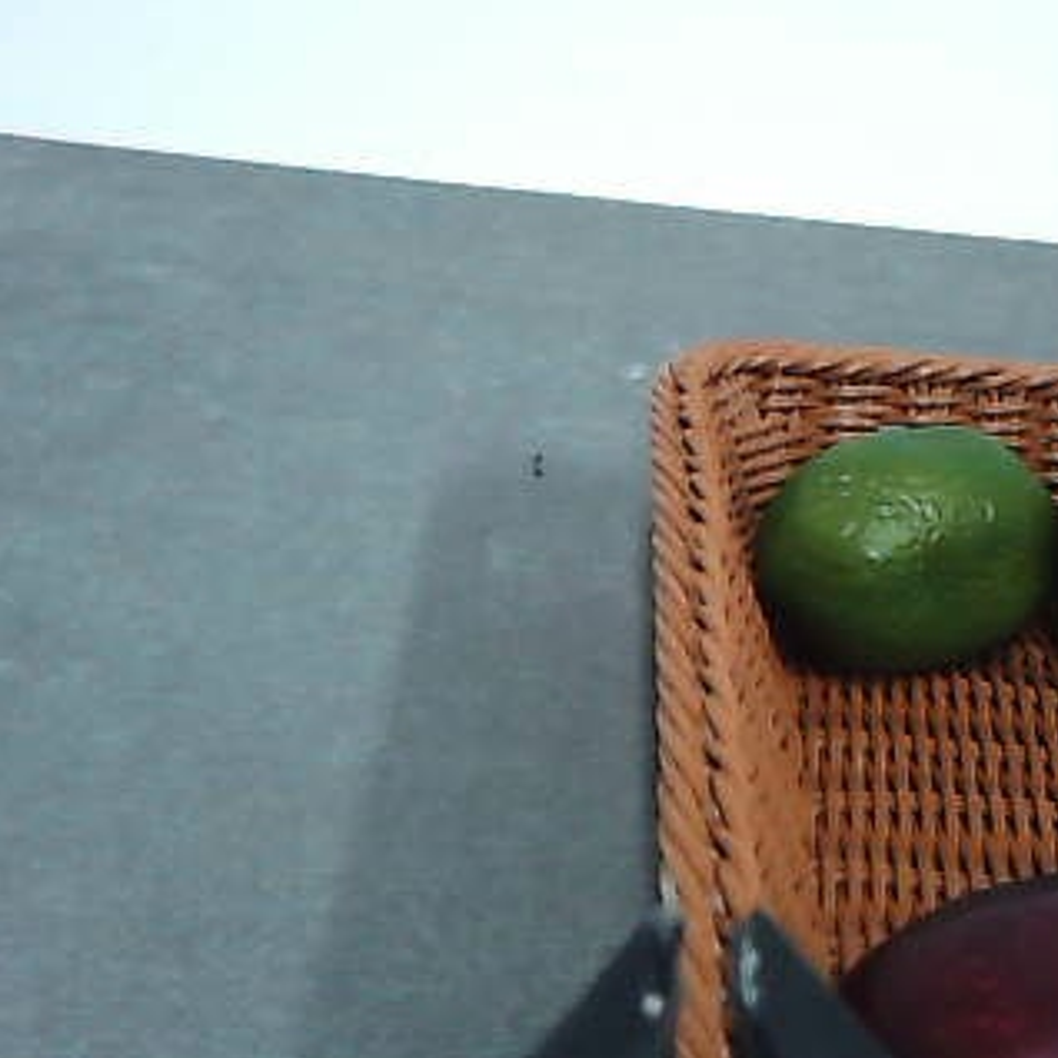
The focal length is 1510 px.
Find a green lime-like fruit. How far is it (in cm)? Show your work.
Pixel: (903, 553)
Endpoints: (756, 548), (1056, 548)
Span in pixels = 1056 - 756 = 300 px
True span: about 7.1 cm
Depth = focal length * true span / span in pixels = 1510 * 7.1 / 300 = 35.7 cm
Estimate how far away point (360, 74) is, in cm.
68.4
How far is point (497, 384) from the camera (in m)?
0.518
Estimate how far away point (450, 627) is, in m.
0.387
